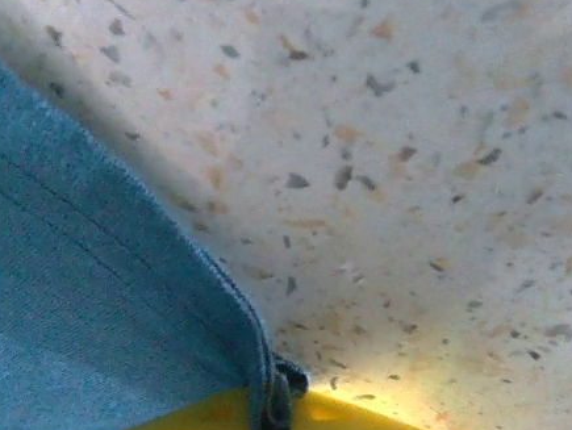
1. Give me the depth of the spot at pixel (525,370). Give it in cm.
7.4 centimeters
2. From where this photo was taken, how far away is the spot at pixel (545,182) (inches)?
2.3 inches
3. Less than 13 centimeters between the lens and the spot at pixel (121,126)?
Yes
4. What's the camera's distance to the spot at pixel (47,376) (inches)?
3.5 inches
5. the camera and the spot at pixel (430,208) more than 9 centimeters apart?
No
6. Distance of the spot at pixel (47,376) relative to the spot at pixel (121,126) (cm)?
5.2 centimeters
